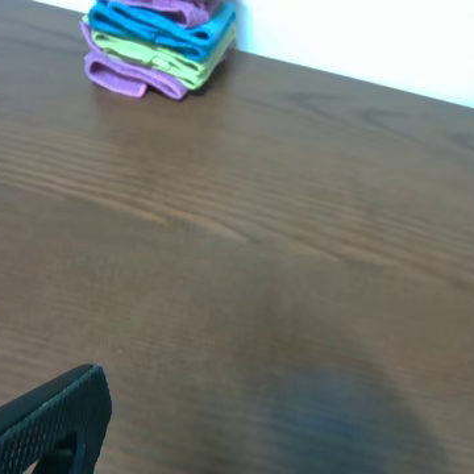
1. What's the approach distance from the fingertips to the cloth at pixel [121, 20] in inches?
15.1
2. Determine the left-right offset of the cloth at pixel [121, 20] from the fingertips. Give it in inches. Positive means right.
-6.8
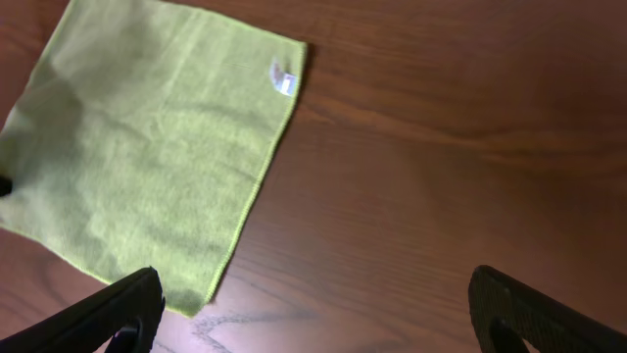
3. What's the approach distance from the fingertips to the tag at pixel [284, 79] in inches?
10.6
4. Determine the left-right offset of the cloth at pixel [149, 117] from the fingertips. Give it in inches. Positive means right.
-6.9
